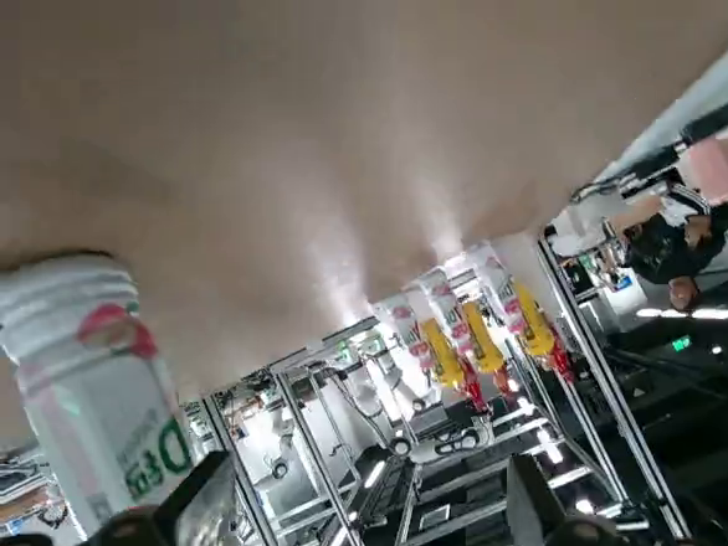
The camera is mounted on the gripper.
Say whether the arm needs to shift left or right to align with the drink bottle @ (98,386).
Left
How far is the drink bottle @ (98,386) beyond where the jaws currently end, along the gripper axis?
6.9cm
